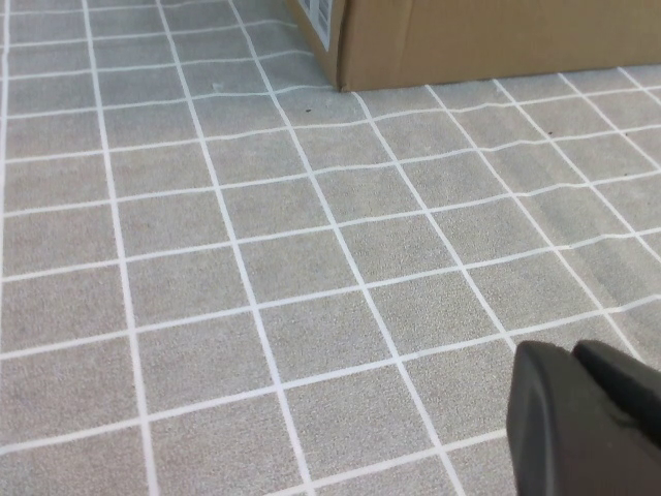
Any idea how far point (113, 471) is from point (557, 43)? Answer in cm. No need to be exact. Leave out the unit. 35
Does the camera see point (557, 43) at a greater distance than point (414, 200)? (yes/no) yes
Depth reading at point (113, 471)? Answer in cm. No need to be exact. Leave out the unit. 21
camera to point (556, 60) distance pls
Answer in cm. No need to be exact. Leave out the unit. 40
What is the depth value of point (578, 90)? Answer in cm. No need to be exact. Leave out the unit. 40
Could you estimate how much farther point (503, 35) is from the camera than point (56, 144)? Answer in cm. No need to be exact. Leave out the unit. 5
